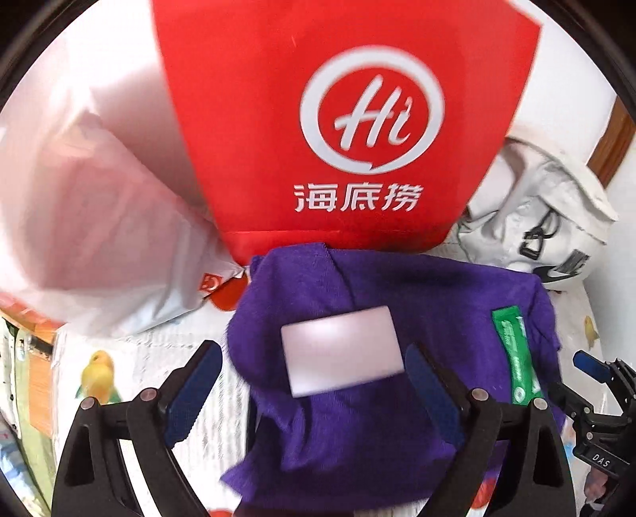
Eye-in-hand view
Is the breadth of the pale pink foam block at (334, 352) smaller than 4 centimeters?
No
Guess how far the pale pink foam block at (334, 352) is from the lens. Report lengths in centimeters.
16.1 centimeters
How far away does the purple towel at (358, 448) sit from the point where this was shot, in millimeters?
157 millimeters
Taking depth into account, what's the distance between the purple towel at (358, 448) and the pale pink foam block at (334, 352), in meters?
0.087 meters
